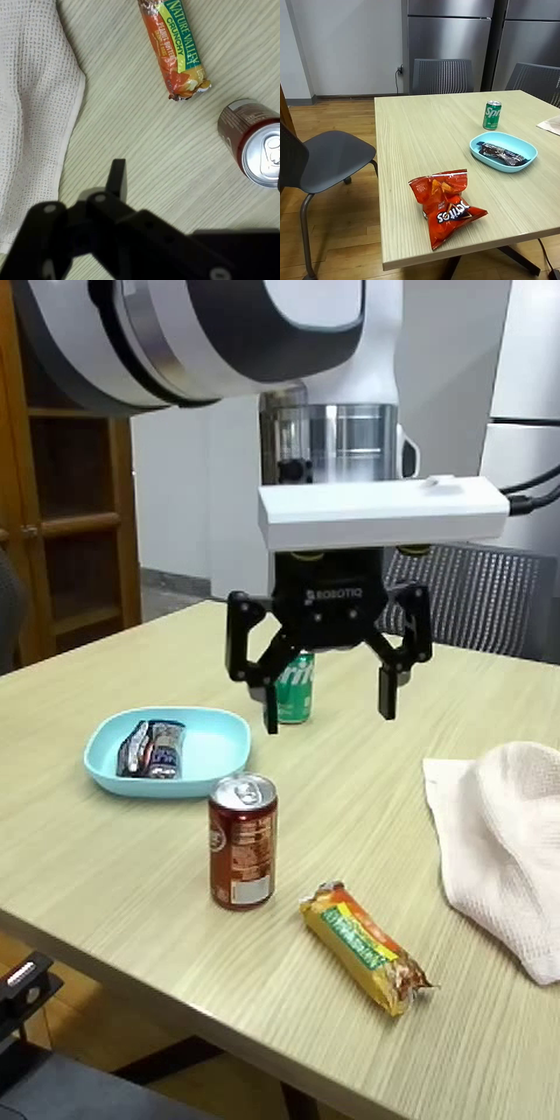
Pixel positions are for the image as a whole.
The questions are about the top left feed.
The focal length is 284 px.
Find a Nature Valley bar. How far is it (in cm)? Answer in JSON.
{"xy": [176, 47], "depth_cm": 27.3}
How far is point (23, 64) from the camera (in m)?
0.28
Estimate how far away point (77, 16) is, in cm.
29.6
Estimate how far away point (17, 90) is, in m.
0.28
